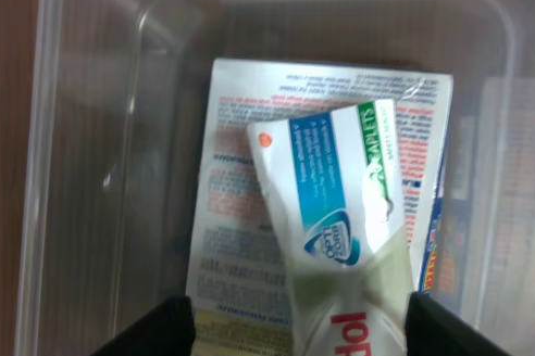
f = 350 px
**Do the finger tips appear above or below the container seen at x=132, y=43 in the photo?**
Below.

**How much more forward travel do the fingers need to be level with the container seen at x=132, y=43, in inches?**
Roughly 5.8 in.

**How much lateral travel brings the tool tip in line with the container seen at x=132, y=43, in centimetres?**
Left by 9.1 cm.

